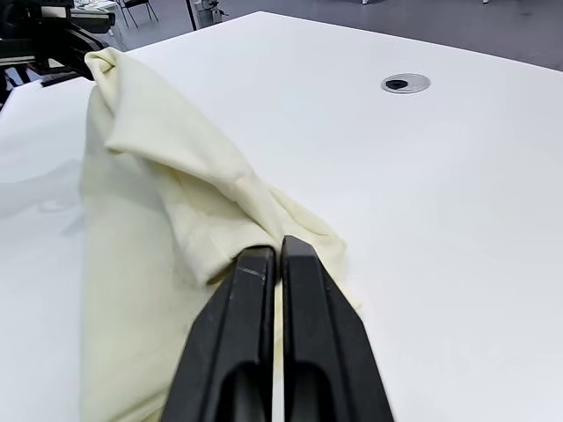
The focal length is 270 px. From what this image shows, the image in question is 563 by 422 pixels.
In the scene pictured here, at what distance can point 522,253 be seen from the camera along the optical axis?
0.553ft

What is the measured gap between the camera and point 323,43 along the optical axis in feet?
1.665

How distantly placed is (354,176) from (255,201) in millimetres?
162

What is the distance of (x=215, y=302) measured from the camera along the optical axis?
0.066 meters

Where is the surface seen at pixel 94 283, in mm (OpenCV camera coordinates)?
(-132, 41, 189)

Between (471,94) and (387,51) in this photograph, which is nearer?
(471,94)

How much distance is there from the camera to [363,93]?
0.348m

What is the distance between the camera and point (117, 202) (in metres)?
0.222

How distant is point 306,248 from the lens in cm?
8.3

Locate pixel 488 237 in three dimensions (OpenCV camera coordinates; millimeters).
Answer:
(140, 8, 180)

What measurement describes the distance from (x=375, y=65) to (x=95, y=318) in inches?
18.08

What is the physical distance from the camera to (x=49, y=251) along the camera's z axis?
23.0 cm

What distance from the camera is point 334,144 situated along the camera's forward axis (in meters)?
0.280

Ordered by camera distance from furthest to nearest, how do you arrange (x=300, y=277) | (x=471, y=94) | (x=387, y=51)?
1. (x=387, y=51)
2. (x=471, y=94)
3. (x=300, y=277)

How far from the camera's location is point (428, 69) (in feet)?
1.208

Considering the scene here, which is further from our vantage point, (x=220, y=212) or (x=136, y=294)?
(x=136, y=294)

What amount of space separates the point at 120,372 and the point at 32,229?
8.09 inches

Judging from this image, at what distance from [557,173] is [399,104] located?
0.551 ft

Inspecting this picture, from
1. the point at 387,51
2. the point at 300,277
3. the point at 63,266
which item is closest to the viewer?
the point at 300,277

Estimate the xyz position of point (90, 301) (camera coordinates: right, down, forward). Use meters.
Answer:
(-0.127, 0.051, 0.179)

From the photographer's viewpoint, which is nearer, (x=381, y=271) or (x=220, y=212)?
(x=220, y=212)

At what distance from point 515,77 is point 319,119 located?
0.793 feet

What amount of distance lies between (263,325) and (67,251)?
242mm
